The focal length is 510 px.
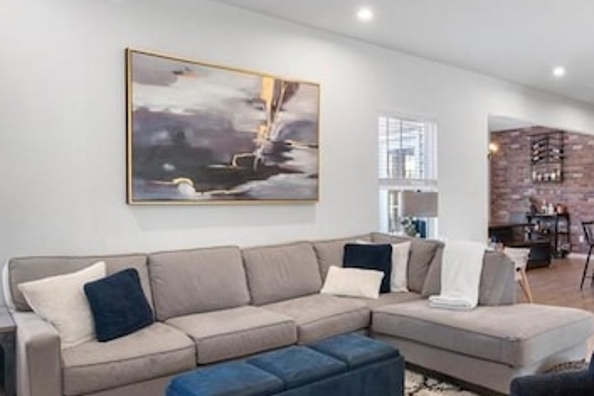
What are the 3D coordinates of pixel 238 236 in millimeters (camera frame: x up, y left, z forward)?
(-314, 447, 4315)

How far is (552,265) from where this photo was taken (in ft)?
27.6

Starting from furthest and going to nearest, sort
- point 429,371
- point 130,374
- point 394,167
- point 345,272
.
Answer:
point 394,167 → point 345,272 → point 429,371 → point 130,374

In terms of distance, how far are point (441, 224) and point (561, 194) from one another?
5.33 meters

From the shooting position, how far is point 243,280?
391 cm

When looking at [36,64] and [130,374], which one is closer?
[130,374]

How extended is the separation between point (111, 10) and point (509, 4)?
2.92 m

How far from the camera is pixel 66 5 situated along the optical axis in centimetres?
362

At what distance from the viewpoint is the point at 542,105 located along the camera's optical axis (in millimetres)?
6905

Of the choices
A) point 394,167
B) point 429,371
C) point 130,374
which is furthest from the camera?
point 394,167

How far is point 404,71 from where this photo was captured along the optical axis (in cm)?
534

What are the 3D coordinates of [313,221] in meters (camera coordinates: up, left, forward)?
(-0.21, -0.18, 4.71)

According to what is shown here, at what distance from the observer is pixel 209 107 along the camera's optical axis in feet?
13.4

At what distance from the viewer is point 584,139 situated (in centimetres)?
917

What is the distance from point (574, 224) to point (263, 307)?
8032 millimetres

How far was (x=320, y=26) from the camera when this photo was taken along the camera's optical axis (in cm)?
464

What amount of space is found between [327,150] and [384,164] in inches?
30.9

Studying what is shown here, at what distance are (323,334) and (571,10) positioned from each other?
3.24 metres

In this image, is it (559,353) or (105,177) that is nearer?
(559,353)

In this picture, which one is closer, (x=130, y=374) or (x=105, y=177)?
(x=130, y=374)

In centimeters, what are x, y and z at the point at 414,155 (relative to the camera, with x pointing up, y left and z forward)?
(47, -132, 555)

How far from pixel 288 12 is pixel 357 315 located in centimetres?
253

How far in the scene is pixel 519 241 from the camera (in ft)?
27.0
